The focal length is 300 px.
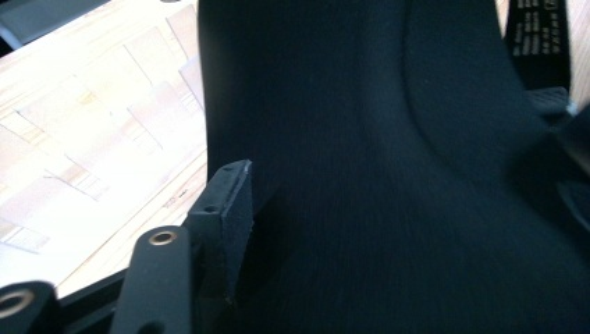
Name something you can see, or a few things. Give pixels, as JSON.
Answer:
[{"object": "dark cloth", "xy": [390, 167]}]

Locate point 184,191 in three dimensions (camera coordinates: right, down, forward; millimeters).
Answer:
(-80, 16, 213)

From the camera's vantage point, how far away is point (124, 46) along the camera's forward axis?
0.691 feet

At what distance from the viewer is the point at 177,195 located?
21.2 centimetres

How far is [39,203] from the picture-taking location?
15.4 cm

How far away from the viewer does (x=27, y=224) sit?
0.504 ft

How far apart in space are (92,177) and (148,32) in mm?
116

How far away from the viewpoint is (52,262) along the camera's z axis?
17.4cm

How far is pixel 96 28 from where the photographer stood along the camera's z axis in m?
0.377

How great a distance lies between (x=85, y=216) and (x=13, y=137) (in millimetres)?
69

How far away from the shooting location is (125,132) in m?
0.174

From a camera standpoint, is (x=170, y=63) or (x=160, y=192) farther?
(x=170, y=63)

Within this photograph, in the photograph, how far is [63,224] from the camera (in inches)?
6.63

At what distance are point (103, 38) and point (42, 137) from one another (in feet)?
0.736

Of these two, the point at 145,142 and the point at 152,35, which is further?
the point at 152,35

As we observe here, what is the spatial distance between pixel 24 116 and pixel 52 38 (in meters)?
0.270

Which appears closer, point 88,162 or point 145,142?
point 88,162

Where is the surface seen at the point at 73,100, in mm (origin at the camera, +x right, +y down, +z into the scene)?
(-150, -46, 200)
